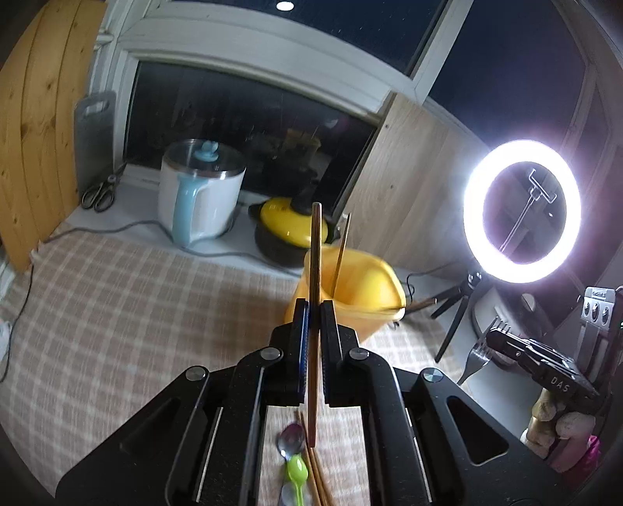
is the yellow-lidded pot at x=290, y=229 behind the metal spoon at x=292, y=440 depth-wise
yes
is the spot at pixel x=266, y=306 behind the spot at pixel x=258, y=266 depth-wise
no
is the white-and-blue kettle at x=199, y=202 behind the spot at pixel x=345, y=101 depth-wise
no
